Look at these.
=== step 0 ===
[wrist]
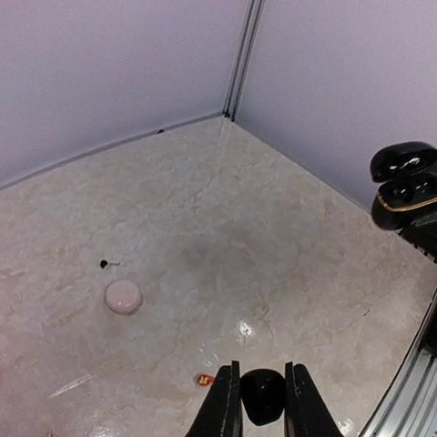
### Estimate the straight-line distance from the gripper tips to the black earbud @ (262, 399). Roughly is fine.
about 1 cm

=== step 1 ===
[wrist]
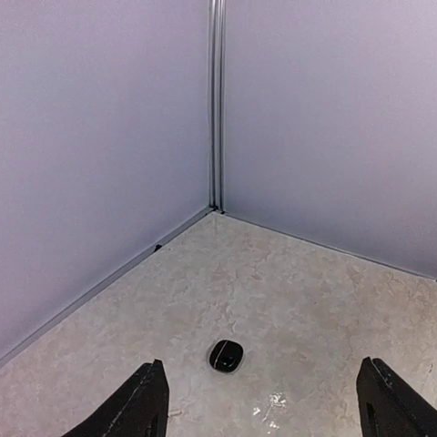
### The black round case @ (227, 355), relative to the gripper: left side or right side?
left

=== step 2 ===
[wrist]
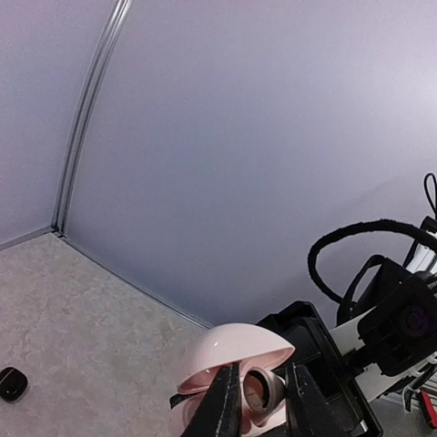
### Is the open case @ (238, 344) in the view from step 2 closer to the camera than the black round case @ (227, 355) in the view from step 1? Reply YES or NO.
YES

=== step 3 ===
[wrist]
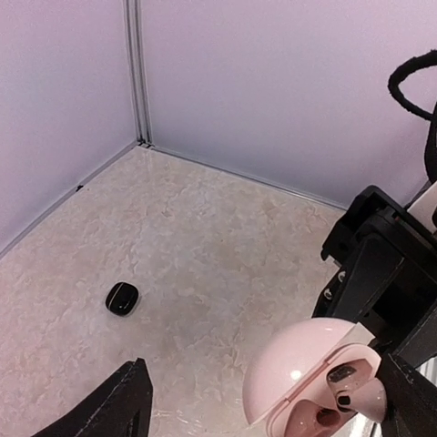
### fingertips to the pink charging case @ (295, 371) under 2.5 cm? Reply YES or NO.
YES

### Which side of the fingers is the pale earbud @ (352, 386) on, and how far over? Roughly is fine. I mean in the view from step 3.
3 cm right

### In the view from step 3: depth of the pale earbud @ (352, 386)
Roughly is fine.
about 10 cm

